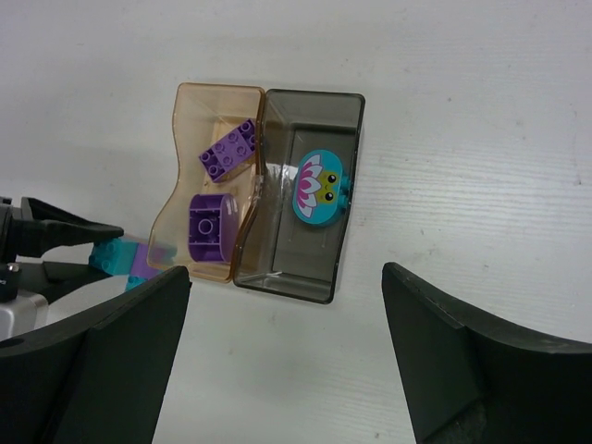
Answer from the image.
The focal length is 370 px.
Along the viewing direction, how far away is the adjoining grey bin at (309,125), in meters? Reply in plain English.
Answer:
The range from the camera to the adjoining grey bin at (309,125) is 0.346 meters.
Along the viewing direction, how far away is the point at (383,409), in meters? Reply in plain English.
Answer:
The range from the camera to the point at (383,409) is 0.314 meters.
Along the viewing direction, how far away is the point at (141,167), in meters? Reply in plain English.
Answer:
The range from the camera to the point at (141,167) is 0.389 meters.
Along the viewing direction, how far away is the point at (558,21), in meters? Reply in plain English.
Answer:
The range from the camera to the point at (558,21) is 0.304 meters.
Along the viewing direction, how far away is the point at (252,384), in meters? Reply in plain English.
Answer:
The range from the camera to the point at (252,384) is 0.342 meters.
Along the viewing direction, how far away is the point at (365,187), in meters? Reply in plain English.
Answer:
The range from the camera to the point at (365,187) is 0.332 meters.
